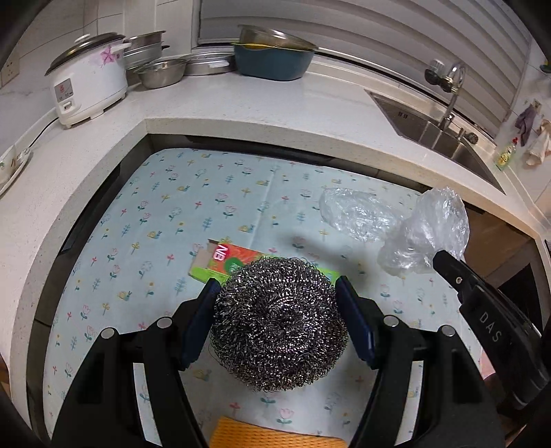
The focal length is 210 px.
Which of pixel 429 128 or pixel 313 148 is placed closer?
pixel 313 148

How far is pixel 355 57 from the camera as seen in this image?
634 mm

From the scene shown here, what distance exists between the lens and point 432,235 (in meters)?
0.15

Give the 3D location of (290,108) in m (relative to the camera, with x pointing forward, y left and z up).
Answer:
(0.402, -0.031, 0.244)

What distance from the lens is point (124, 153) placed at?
0.31 metres

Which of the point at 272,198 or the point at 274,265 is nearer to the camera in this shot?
the point at 274,265

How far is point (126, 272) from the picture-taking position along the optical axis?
0.23 meters

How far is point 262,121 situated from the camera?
34.9cm

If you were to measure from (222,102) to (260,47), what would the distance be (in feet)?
0.80

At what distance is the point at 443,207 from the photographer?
14.6 centimetres

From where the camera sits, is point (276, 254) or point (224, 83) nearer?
point (276, 254)

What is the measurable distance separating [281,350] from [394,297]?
22.2 centimetres

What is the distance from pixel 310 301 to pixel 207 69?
723mm

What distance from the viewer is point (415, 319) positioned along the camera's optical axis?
0.22 m

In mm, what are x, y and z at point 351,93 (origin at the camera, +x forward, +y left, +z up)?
(576, -250, 433)

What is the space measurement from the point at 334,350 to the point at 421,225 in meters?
0.13

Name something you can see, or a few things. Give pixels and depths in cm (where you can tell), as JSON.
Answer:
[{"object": "white counter", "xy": [241, 107], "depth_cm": 38.4}, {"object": "rice cooker", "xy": [86, 79]}, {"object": "blue basin", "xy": [276, 62], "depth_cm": 48.2}, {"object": "flowered mat", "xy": [165, 213], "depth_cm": 29.4}, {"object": "steel wool scrubber", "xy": [279, 324], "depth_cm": 9.7}, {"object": "orange cloth", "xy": [268, 436]}]

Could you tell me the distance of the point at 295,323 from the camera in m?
0.10
